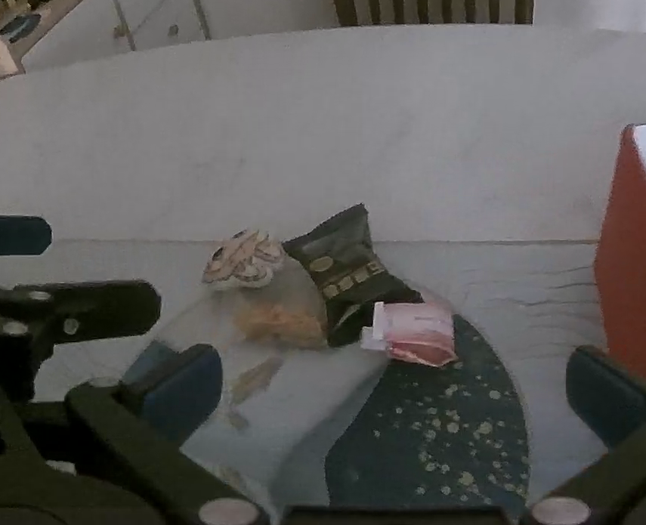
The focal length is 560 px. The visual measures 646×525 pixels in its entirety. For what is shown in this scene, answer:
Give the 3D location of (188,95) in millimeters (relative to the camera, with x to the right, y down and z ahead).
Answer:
(-139, -165, 539)

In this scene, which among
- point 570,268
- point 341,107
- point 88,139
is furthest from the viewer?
point 88,139

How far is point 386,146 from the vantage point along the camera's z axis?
423 millimetres

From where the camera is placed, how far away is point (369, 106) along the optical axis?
463mm

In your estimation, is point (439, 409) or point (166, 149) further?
point (166, 149)

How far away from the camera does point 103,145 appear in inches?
20.26

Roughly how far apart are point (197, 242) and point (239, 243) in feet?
0.212

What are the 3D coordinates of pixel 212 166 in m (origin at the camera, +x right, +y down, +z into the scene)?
(-0.092, -0.078, 0.454)

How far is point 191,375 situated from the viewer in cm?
11.3

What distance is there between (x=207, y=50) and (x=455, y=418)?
49.5 cm

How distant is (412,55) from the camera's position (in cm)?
50.2

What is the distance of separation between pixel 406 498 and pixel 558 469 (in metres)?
0.075

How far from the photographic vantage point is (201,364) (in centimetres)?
11.7

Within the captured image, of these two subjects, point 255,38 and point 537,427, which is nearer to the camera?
point 537,427

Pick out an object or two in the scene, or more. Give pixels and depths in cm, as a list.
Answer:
- red box [643, 263]: 21.6 cm
- counter [333, 112]: 46.7 cm

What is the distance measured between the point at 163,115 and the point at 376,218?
0.886 feet

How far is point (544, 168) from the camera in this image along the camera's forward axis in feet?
1.231

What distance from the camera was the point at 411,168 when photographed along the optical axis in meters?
0.402
